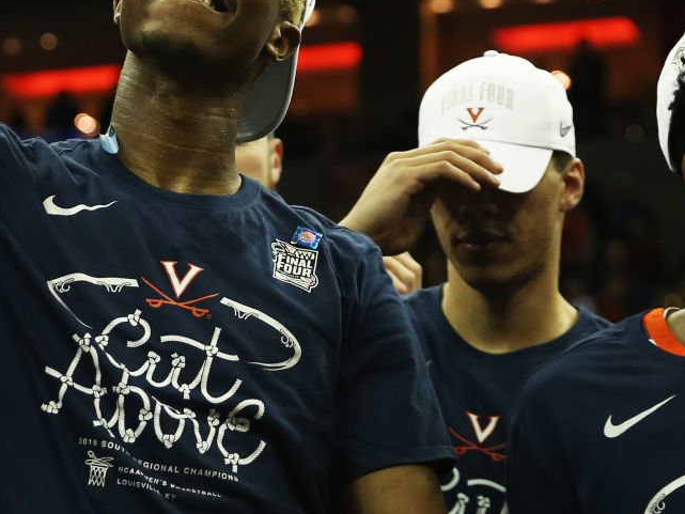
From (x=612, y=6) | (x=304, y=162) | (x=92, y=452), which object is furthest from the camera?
(x=612, y=6)

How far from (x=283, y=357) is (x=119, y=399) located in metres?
0.25

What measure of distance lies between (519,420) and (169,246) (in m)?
0.66

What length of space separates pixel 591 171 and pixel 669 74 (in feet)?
50.9

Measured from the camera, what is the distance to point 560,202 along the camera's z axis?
4.25m

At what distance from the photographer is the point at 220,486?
249 centimetres

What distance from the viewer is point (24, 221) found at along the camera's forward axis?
8.43ft

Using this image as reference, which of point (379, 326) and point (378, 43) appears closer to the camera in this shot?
point (379, 326)

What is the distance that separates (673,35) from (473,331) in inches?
775

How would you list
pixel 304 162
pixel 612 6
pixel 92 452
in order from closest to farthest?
pixel 92 452, pixel 304 162, pixel 612 6

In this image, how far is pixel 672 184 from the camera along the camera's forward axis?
18558mm

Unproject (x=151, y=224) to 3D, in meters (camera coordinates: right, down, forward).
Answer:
(-0.27, -0.04, 2.61)

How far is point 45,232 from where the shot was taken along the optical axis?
2.56 meters

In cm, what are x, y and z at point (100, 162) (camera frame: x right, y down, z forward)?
(-35, -14, 271)

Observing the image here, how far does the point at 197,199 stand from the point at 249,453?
391 mm

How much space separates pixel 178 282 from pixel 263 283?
13 cm

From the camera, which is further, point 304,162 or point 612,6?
point 612,6

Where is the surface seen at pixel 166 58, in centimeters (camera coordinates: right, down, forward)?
(-26, -29, 270)

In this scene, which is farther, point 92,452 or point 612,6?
point 612,6

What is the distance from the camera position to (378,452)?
8.71ft

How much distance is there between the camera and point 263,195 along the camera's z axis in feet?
9.25

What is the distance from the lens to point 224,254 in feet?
8.63

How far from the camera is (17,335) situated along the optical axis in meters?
2.52
